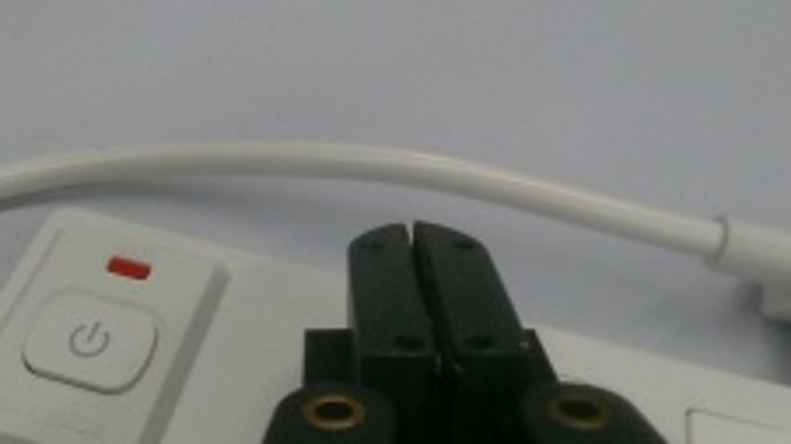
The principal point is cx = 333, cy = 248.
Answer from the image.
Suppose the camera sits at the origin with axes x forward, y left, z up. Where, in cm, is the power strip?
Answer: 10.8, 2.9, -1.7
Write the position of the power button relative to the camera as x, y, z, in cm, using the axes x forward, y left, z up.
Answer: 11.0, 3.5, -1.3
